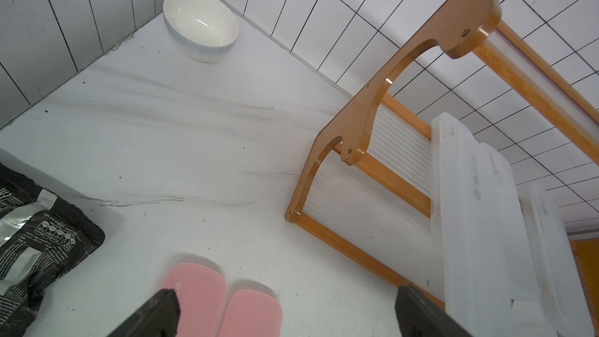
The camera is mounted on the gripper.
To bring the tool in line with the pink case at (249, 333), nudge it left.
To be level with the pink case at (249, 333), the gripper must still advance four inches.
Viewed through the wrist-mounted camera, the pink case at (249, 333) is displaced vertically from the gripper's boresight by nine inches down.
